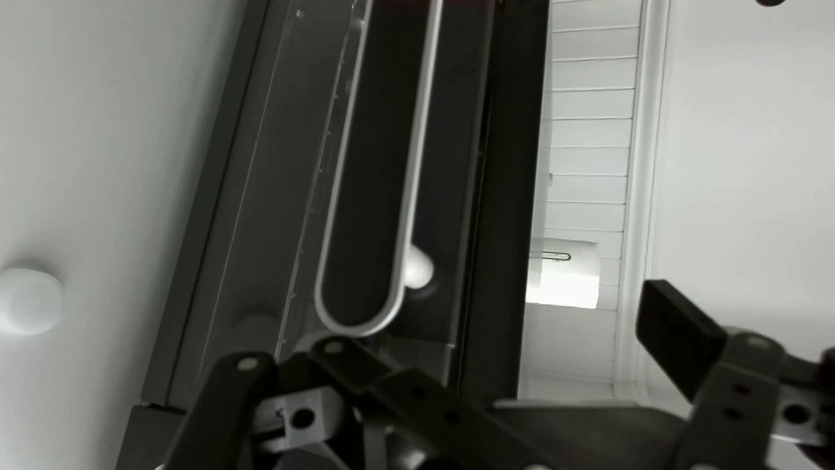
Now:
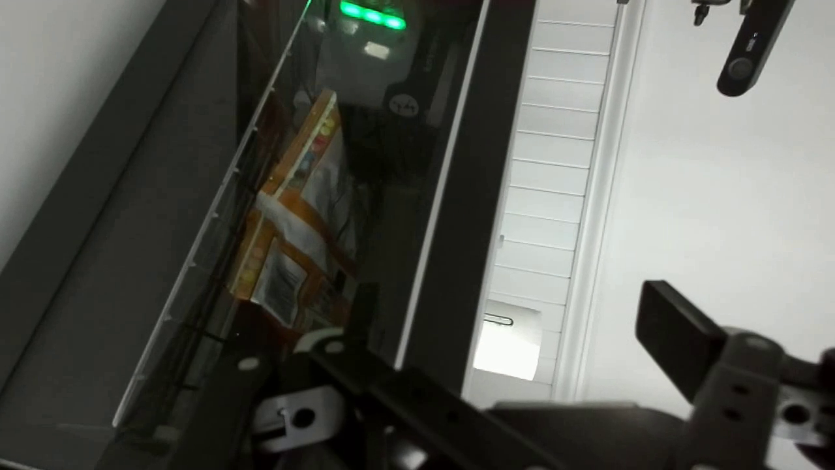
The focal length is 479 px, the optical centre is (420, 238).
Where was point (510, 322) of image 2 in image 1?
[567, 257]
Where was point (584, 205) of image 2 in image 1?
[633, 128]
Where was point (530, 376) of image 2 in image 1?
[592, 305]
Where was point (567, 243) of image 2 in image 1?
[618, 169]
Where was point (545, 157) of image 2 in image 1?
[587, 84]
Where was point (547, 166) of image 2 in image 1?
[590, 92]
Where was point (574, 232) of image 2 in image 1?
[624, 157]
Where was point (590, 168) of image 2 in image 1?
[636, 88]
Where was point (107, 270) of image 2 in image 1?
[241, 267]
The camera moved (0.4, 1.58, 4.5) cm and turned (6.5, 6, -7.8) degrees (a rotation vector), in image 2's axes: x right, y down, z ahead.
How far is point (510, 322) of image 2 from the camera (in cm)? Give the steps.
Match in image 1: (567, 257)
Lens distortion: small
Corrected for the turn = (567, 257) rotated by (-6.5, -6, 7.8) degrees = (508, 327)
Disparity in y = 327 − 322 = 5 px, too small to triangulate
Estimated depth ≈ 77.5 cm
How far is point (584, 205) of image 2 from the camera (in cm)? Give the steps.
Match in image 1: (633, 128)
Lens distortion: small
Corrected for the turn = (633, 128) rotated by (-6.5, -6, 7.8) degrees = (581, 212)
Disparity in y = 212 − 205 = 7 px, too small to triangulate
Estimated depth ≈ 141.4 cm
